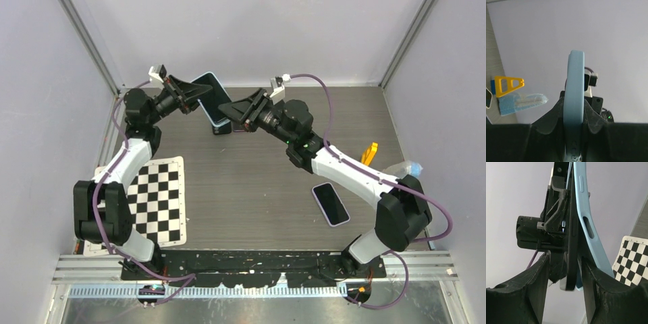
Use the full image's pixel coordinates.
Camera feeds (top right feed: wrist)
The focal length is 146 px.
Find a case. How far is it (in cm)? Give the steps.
Position in the image: (575, 84)
Endpoints: (563, 105), (583, 106)
Span in the image = sqrt((583 - 563)^2 + (106 - 105)^2) = 20 px
Physical span: about 1.3 cm
Depth = focal length * physical span / span in the image = 146 * 1.3 / 20 = 9.5 cm
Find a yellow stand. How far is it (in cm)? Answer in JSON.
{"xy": [507, 84], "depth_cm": 64.6}
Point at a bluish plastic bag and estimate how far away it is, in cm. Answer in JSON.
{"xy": [521, 101], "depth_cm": 69.7}
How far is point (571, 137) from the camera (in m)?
0.09
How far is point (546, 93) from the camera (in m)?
0.89
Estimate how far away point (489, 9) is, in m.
0.76
